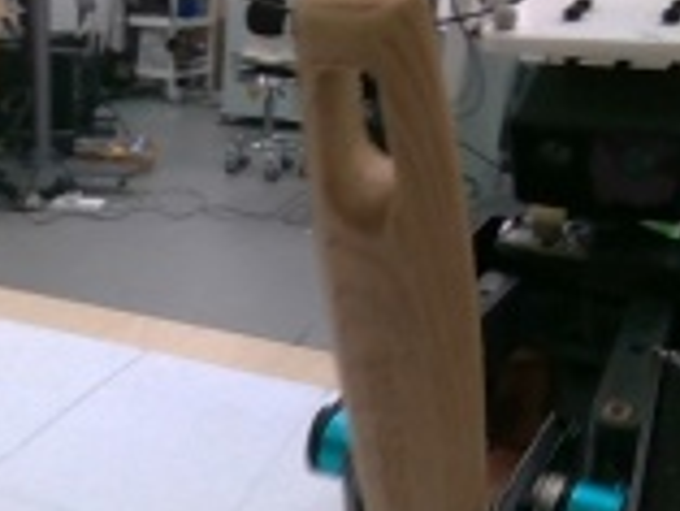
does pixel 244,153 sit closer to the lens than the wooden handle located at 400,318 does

no

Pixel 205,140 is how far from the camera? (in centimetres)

487.5 centimetres

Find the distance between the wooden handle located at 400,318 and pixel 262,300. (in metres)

2.532 metres

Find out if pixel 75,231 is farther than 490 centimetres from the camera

no

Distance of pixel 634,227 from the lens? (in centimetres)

24.7 centimetres

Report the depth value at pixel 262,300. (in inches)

104.6 inches

